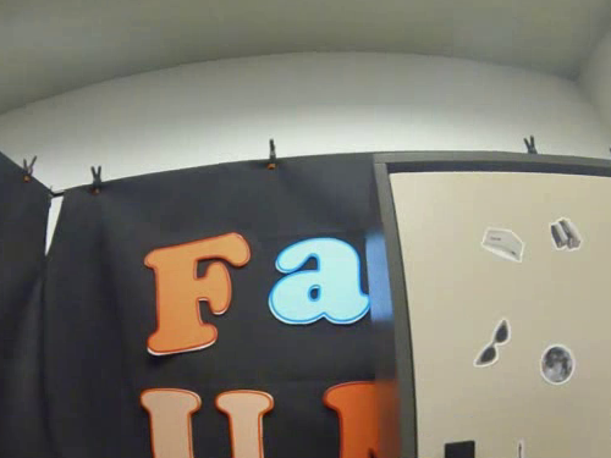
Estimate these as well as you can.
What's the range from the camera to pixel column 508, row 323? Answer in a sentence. Pixel column 508, row 323 appears at a camera distance of 37.4 centimetres.
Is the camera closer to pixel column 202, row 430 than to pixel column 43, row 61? Yes
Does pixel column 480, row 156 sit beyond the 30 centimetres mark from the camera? Yes
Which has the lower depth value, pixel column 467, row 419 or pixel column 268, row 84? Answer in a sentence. In this photo, of pixel column 467, row 419 and pixel column 268, row 84, the one closer to the camera is pixel column 467, row 419.
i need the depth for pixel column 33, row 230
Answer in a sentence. From where the picture was taken, pixel column 33, row 230 is about 85.7 centimetres away.
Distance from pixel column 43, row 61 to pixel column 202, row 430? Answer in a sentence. The distance from pixel column 202, row 430 to pixel column 43, row 61 is 235.1 centimetres.
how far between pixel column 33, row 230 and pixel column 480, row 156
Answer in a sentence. The 3D distance between pixel column 33, row 230 and pixel column 480, row 156 comes to 102.1 centimetres.
